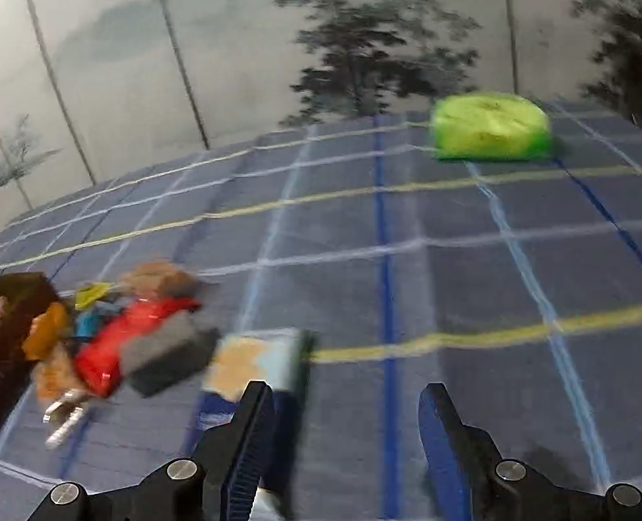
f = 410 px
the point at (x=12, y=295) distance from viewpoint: 39.2 centimetres
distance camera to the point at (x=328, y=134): 61.8 centimetres
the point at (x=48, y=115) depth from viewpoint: 119.6 centimetres
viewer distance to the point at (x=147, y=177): 68.2 centimetres
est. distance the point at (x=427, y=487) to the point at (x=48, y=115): 162.2 centimetres
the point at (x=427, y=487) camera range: 16.3 centimetres
